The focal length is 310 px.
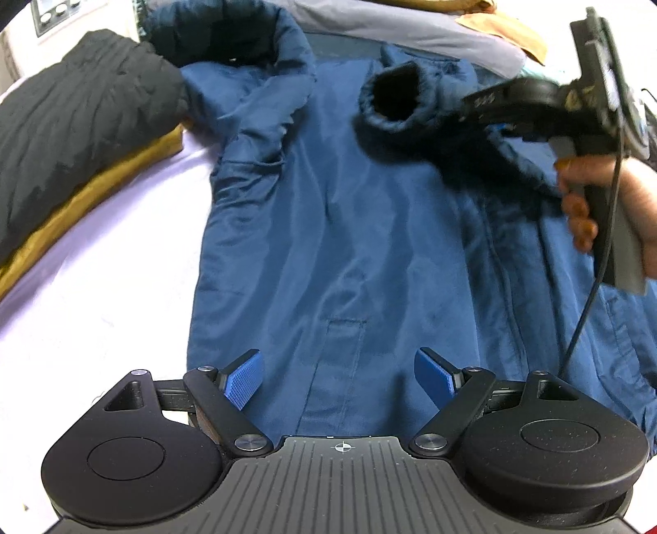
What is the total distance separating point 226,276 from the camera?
0.695 feet

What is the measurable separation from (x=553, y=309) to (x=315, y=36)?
35.14 inches

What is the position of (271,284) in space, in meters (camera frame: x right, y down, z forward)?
(-0.049, 0.003, 0.215)

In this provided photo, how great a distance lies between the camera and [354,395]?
184 mm

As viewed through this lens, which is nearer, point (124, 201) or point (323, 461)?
point (323, 461)

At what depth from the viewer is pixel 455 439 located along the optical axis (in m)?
0.062

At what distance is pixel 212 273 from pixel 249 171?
0.283ft

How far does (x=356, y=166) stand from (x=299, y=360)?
18.3 centimetres

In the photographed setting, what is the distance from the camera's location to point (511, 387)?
87mm

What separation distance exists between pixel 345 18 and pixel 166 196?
0.734 metres

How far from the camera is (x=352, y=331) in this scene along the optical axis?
8.02 inches

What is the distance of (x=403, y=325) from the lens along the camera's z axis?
0.207 m

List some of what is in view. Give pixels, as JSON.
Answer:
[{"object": "cuff", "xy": [393, 96]}]

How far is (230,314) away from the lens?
0.202 m

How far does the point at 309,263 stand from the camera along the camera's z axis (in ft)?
0.745

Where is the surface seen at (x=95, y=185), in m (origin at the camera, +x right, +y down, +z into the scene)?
(-0.235, -0.091, 0.215)

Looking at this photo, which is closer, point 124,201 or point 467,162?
point 124,201
